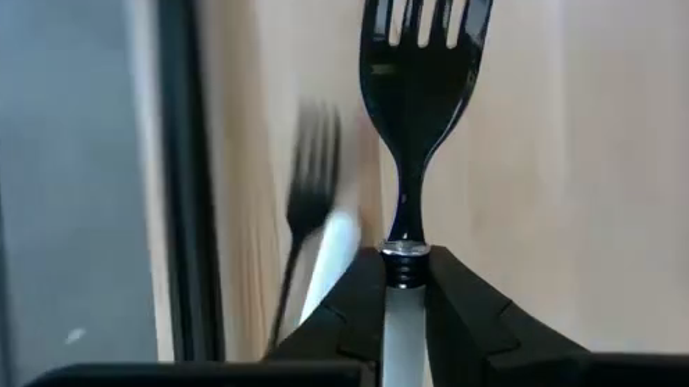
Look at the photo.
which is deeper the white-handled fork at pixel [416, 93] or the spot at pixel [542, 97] the spot at pixel [542, 97]
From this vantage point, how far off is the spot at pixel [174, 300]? 25.3 centimeters
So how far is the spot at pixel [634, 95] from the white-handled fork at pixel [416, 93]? 16.2 centimeters
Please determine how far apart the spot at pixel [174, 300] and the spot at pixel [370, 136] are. 14.1 centimeters
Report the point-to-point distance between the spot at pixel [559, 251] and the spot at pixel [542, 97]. 7.3 centimeters
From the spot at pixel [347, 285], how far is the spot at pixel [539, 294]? 16.0 centimeters
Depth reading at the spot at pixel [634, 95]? 19.5 centimeters
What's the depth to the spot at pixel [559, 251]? 20.7 centimeters
